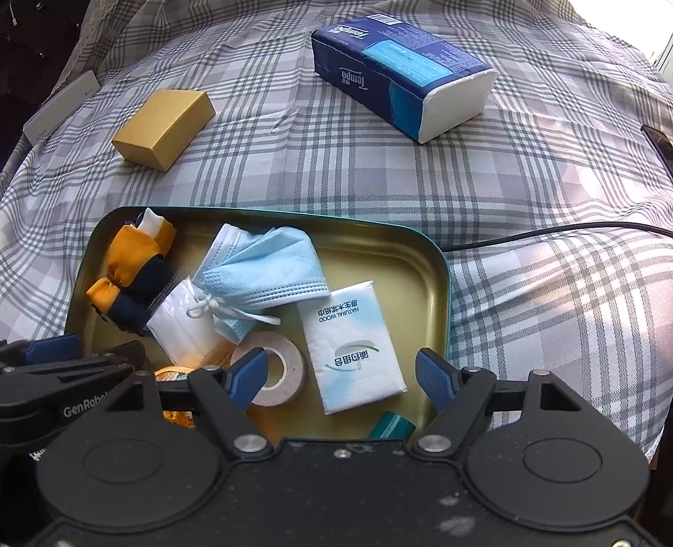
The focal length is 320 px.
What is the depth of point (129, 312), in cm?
20.1
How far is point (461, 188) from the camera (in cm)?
23.8
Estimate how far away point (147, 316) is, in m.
0.209
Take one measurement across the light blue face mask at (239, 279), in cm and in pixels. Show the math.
Real span ≈ 8.3 cm
Edges: (198, 300), (312, 244)
Span in the image = √((312 - 198)² + (300 - 244)²) = 127 px
